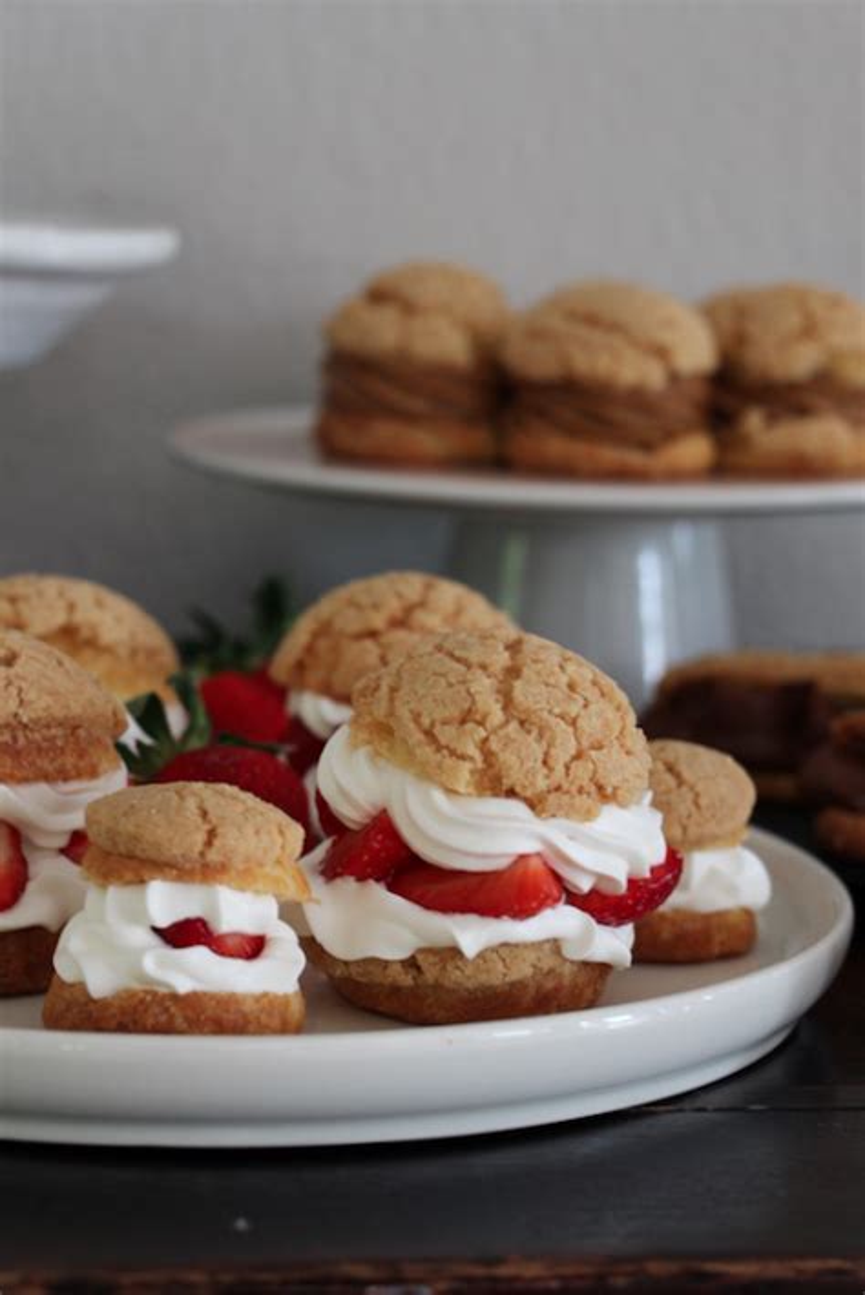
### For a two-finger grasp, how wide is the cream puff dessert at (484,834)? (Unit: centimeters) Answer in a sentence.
Edge to edge, the cream puff dessert at (484,834) spans 7.6 centimeters.

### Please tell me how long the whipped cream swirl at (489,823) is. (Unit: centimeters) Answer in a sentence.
The estimated length of the whipped cream swirl at (489,823) is 7.3 centimeters.

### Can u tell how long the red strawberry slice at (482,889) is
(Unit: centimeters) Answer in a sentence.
The overall length of the red strawberry slice at (482,889) works out to 3.6 centimeters.

